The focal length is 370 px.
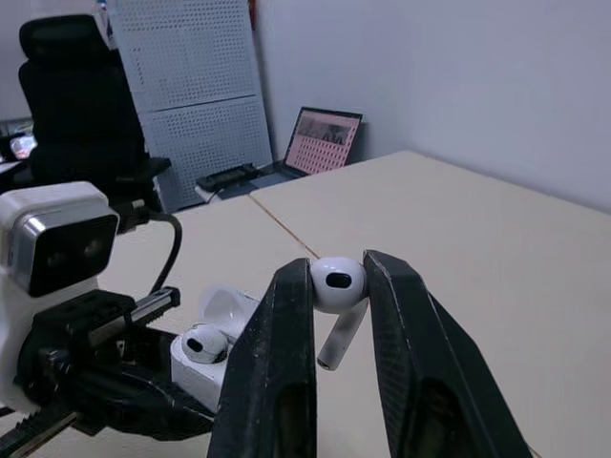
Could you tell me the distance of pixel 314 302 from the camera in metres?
0.095

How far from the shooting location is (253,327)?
7.2 cm

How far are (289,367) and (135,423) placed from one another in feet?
0.398

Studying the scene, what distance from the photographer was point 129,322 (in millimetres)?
186

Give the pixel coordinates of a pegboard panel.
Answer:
[186, 87]

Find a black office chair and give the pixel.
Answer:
(81, 87)

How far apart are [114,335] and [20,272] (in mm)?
49

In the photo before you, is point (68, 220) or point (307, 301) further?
point (68, 220)

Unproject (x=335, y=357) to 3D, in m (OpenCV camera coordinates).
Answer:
(0.008, 0.038, 0.112)

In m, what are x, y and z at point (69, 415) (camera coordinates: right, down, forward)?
(-0.103, 0.080, 0.160)

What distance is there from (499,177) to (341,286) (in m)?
0.737

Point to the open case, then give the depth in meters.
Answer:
(198,375), 0.150 meters

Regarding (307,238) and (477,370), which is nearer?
(477,370)

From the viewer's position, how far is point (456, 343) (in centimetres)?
6.5

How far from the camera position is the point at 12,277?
158mm

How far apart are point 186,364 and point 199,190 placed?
1.110m

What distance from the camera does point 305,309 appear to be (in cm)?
7.2

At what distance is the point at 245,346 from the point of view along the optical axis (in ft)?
0.223

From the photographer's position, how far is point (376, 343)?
83 millimetres

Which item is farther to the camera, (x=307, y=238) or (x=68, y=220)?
(x=307, y=238)
